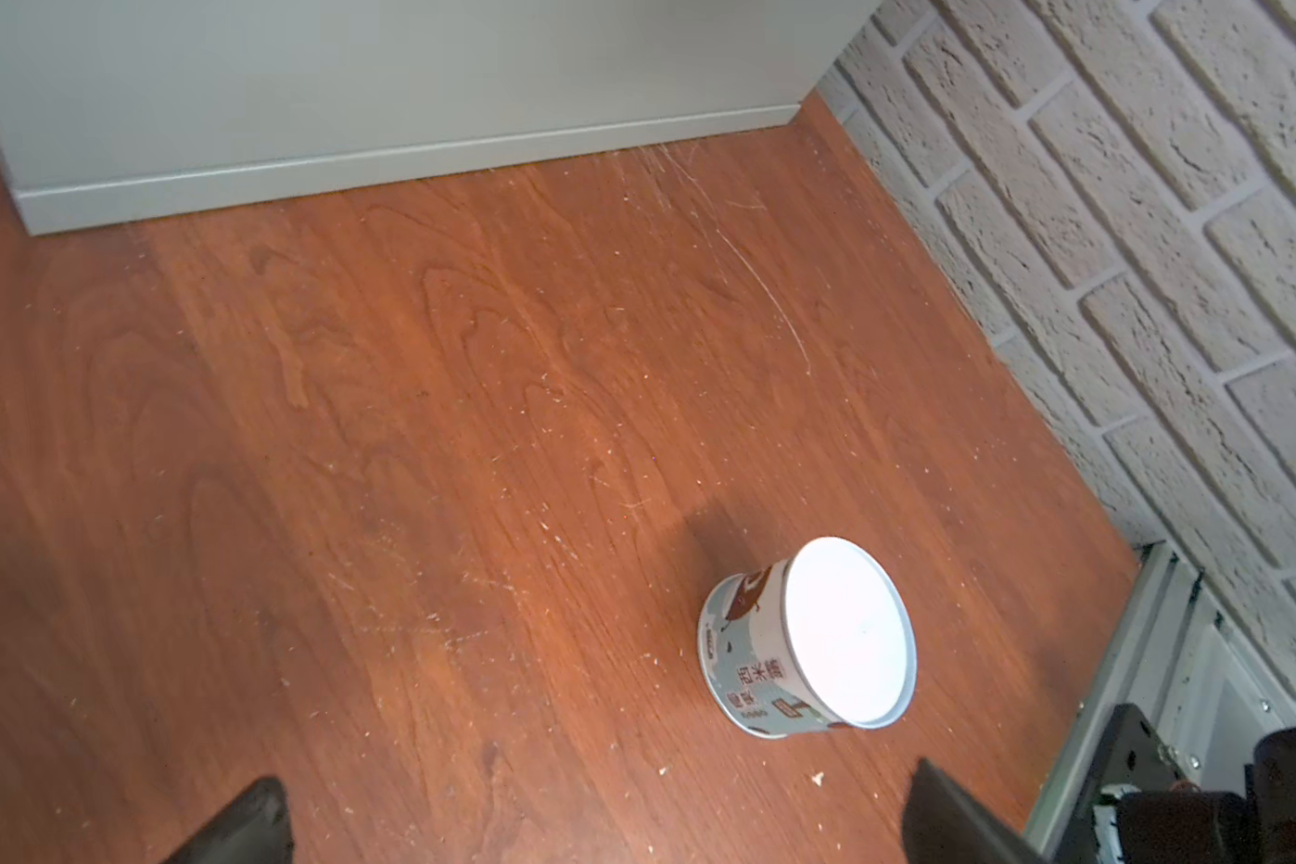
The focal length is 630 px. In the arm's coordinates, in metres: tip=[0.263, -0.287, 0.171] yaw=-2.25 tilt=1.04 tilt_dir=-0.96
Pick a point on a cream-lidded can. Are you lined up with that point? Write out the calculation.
Cream-lidded can: pixel (805, 628)
Where the gripper would land, going straight down: (398, 819)
Error right in the image ≈ 0.142 m
Error up in the image ≈ 0.062 m
Image right, in the arm's axes = (cos(yaw), sin(yaw)) = (cos(-2.25), sin(-2.25)) = (-0.628, -0.778)
Image up, in the arm's axes = (-sin(yaw), cos(yaw)) = (0.778, -0.628)
Move = error right · image right + error up · image up = 0.142 · (-0.628, -0.778) + 0.062 · (0.778, -0.628) = (-0.041, -0.149) m
Target = tip + move = (0.263, -0.287) + (-0.041, -0.149) = (0.222, -0.436) m
Distance to move = √((-0.041)² + (-0.149)²) = 0.155 m
Lined up (within 0.02 m)? 0.155 ≥ 0.02, so no
